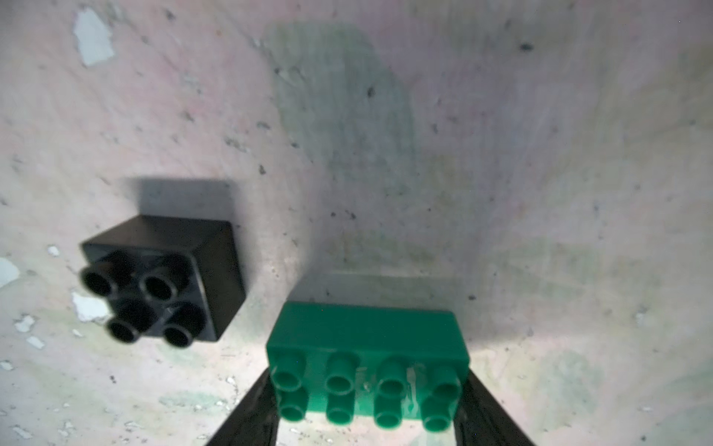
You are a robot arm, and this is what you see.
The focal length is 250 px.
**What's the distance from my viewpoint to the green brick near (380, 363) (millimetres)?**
78 millimetres.

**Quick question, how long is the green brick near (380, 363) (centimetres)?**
6.2 centimetres.

